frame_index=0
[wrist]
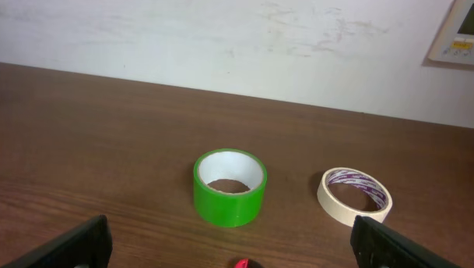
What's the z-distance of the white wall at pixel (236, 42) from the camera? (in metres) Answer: 0.569
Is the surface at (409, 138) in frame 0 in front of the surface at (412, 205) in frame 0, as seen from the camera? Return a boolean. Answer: False
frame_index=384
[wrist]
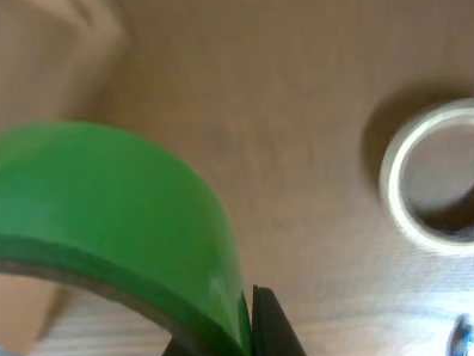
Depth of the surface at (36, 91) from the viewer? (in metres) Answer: 0.280
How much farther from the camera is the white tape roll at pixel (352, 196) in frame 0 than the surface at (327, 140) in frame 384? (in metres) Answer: 0.099
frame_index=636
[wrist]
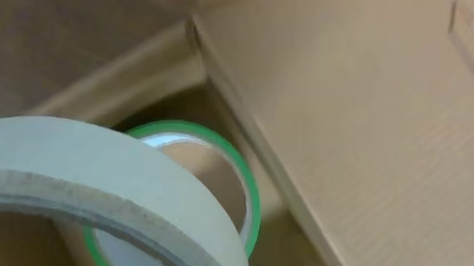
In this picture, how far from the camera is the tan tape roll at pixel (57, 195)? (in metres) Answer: 0.060
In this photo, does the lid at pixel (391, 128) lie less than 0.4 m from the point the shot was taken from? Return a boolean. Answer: True
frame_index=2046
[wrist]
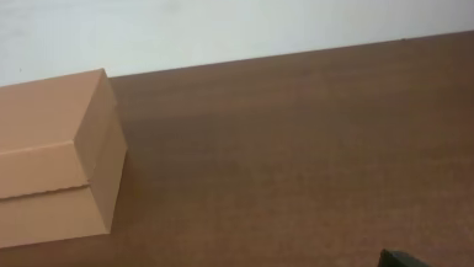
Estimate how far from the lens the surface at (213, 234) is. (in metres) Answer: 0.330
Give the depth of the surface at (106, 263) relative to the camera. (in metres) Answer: 0.313
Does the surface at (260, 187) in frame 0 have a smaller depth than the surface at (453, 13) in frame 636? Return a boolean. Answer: False
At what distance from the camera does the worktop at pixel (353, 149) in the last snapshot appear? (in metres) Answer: 0.408
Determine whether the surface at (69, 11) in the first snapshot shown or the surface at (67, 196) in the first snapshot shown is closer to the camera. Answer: surface at (67, 196) in the first snapshot shown
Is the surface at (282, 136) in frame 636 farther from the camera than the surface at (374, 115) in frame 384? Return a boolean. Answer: False
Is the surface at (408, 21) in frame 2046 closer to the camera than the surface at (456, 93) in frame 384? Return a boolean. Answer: False
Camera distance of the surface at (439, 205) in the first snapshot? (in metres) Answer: 0.364
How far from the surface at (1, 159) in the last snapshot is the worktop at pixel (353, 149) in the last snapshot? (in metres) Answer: 0.315
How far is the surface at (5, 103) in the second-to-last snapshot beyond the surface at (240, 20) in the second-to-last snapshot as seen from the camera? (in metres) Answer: 0.095
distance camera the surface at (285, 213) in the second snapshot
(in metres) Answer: 0.275
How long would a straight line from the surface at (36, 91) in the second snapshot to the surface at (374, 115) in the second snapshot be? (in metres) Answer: 0.240
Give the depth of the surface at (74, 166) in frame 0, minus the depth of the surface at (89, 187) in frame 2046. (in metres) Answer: 0.051
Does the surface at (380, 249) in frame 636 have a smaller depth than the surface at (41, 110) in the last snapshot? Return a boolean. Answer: True
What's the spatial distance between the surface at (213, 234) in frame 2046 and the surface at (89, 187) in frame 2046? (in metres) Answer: 0.108
